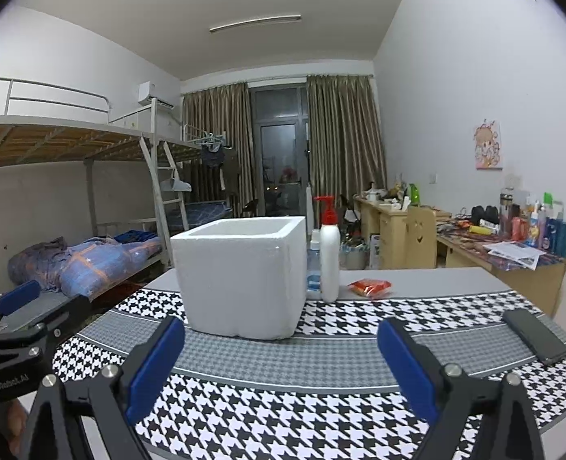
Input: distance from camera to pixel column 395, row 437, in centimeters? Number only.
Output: 15.5
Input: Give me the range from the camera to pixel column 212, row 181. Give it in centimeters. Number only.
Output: 396.2
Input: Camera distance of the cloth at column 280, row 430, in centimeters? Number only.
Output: 18.4
